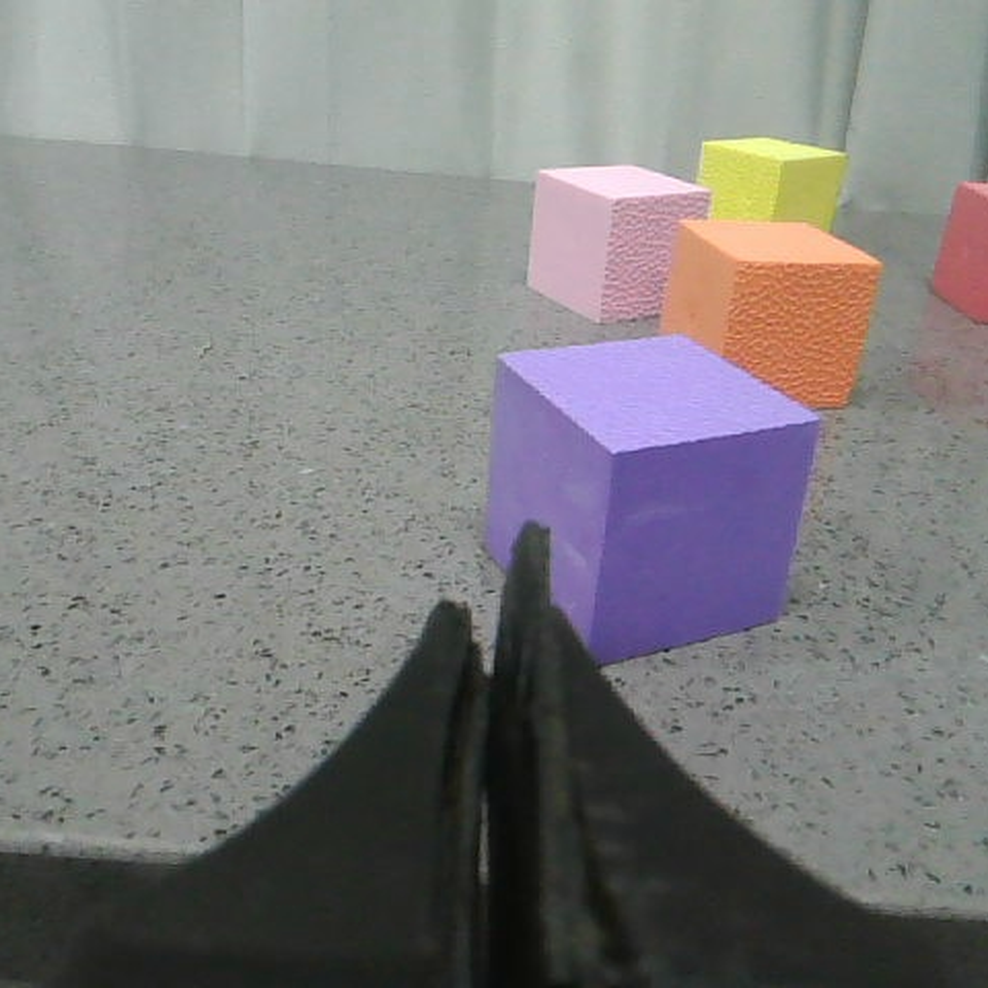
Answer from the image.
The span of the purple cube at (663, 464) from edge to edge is 8 cm.
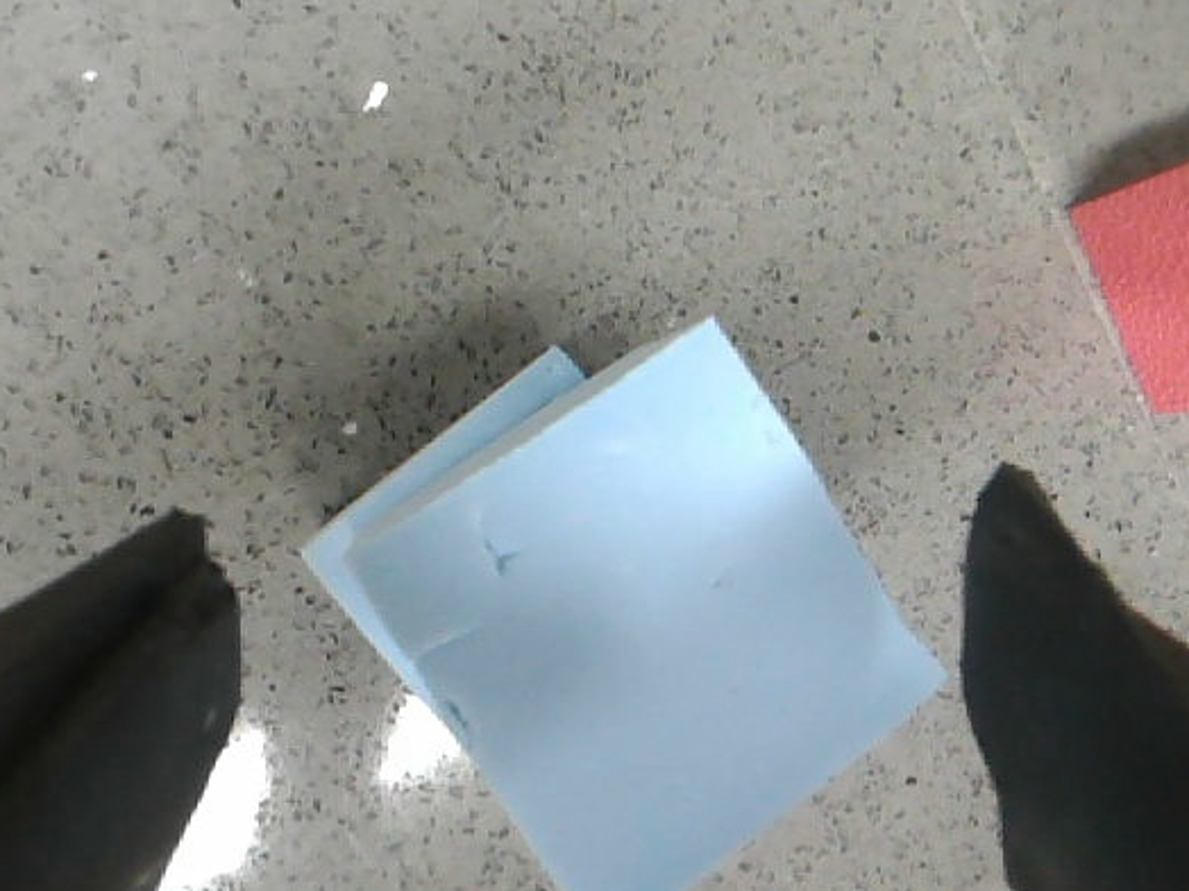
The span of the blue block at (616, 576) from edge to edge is 6 cm.
